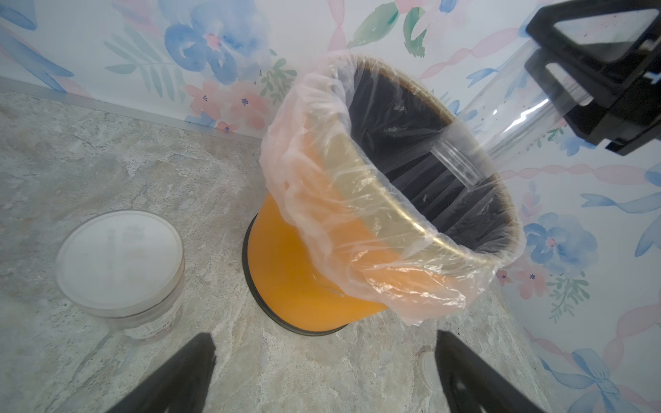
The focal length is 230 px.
Question: Nudging the white lid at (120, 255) sideways with fingers on its left side in the camera's view: toward the gripper or away from the gripper?
Answer: toward the gripper

Question: Which side of the white lid do I put my fingers on to slide it farther from the gripper, right or left, in the camera view?
Answer: right

